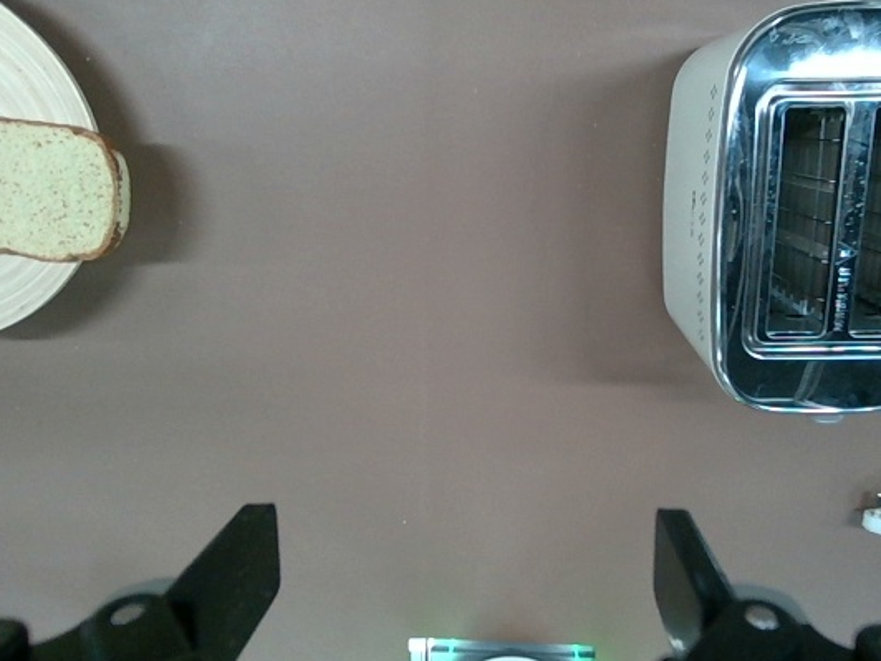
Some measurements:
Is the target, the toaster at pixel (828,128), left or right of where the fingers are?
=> right
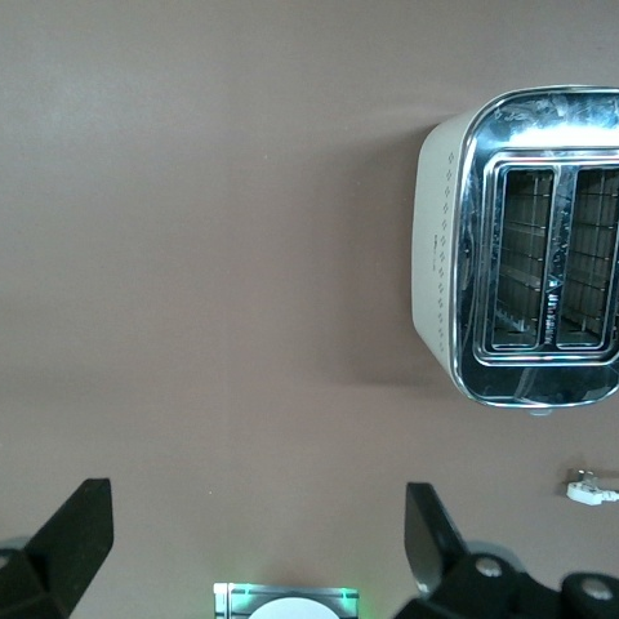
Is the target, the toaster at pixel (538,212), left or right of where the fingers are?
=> right
